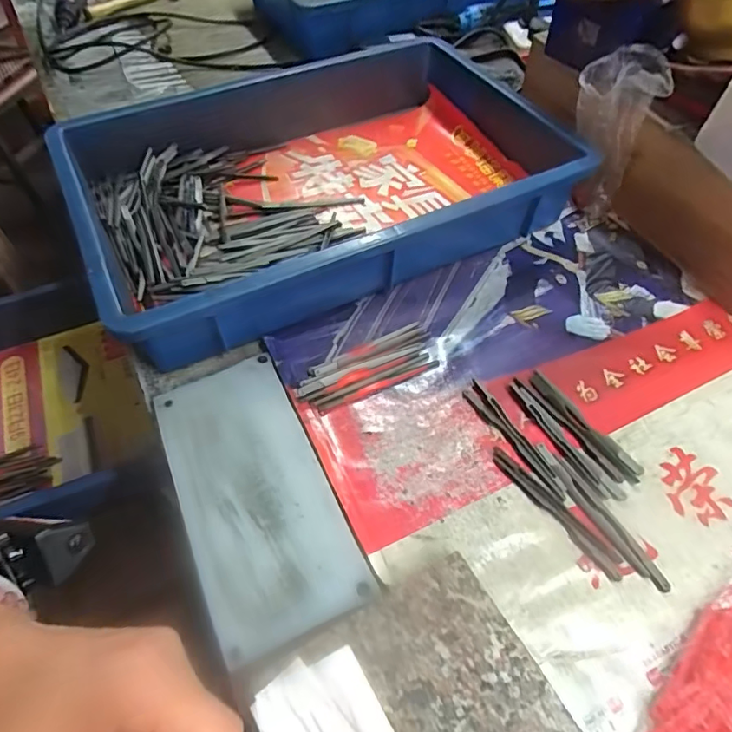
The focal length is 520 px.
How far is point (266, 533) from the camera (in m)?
0.344
